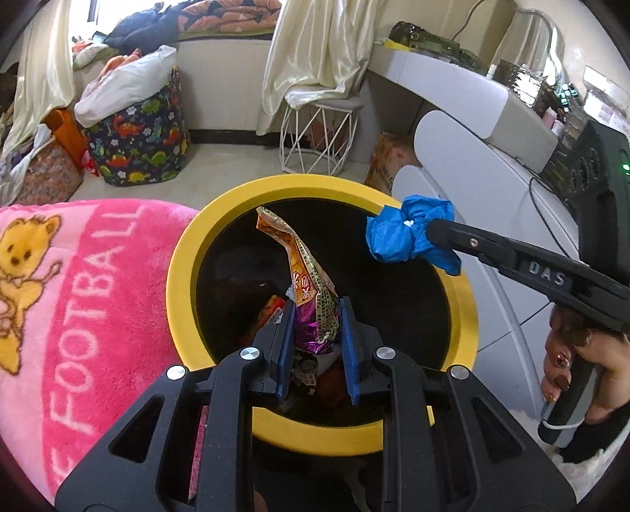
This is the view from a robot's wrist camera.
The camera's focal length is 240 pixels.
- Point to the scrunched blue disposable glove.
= x=406, y=232
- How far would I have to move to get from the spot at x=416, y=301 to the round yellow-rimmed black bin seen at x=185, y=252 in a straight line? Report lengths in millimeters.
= 240
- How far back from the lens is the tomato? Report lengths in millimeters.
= Not in view
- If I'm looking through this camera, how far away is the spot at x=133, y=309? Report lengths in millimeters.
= 151
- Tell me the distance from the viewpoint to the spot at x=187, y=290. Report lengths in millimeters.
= 150
